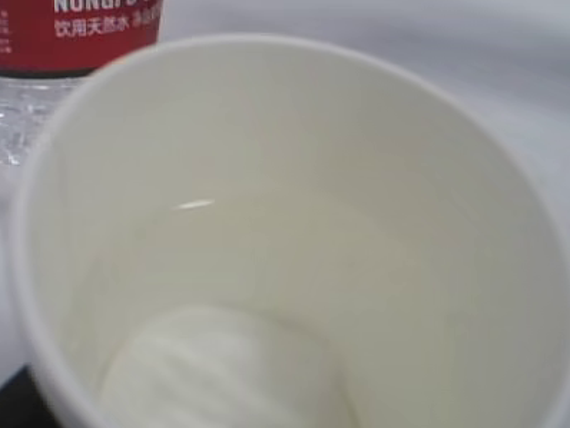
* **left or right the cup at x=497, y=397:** right
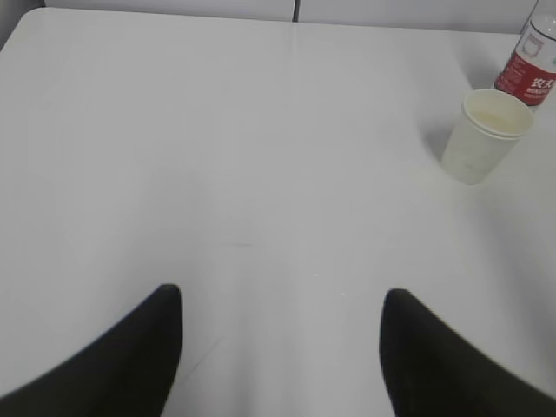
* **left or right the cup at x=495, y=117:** right
